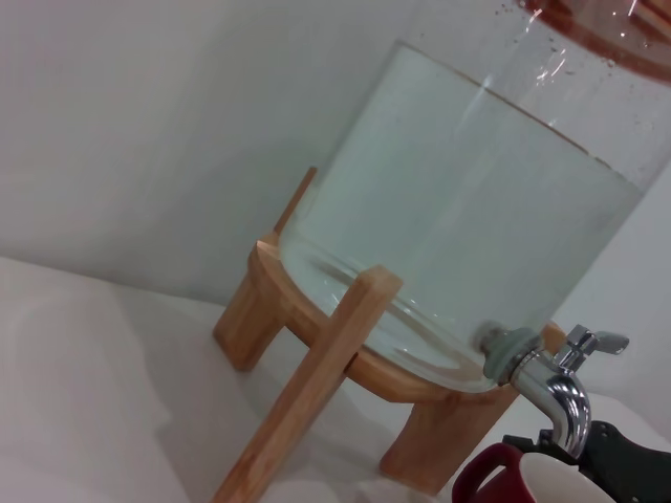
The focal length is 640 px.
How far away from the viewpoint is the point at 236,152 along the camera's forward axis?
436 millimetres

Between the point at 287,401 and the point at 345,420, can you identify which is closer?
the point at 287,401

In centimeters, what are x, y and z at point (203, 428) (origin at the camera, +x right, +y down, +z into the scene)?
(-6.9, 9.6, 35.3)

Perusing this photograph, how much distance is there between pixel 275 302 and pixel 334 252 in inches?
1.59

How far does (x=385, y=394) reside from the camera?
0.284m

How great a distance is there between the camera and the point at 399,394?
11.20 inches

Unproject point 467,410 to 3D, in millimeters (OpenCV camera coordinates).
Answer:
(82, 93, 380)

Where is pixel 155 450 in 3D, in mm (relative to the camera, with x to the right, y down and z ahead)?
(-86, 97, 318)

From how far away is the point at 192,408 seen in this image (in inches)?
14.31

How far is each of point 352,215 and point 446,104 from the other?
0.224ft

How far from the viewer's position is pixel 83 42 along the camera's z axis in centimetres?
36.1

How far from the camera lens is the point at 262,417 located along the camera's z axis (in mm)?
392

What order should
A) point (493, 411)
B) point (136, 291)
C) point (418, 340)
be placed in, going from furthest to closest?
point (136, 291)
point (493, 411)
point (418, 340)

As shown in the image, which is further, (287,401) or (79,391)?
(79,391)

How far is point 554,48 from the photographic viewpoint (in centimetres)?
26.1

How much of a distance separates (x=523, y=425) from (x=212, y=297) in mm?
329

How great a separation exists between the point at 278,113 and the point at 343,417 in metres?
0.214

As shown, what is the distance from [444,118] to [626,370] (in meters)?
0.694

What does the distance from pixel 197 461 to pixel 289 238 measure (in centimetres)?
12.4

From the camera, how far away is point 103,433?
308 mm

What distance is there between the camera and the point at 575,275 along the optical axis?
30.4 centimetres

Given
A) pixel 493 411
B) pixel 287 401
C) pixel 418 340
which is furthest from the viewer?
pixel 493 411

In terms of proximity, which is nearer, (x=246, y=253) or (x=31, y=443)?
(x=31, y=443)
